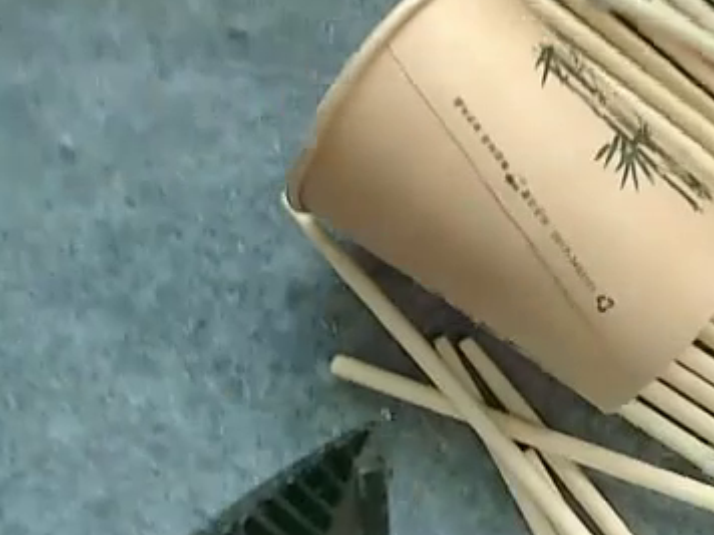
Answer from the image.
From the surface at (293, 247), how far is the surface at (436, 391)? Approximately 5.8 cm.
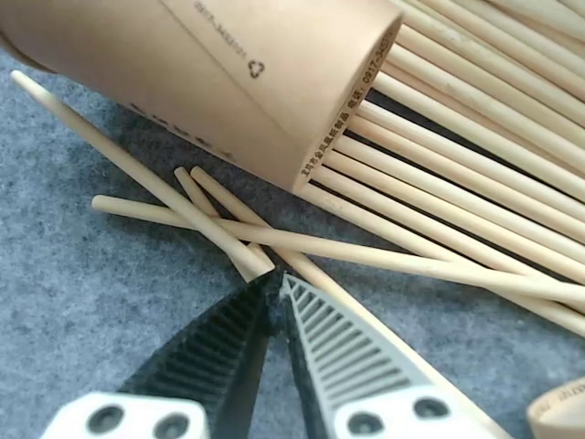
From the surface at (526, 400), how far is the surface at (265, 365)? Approximately 8.1 cm.
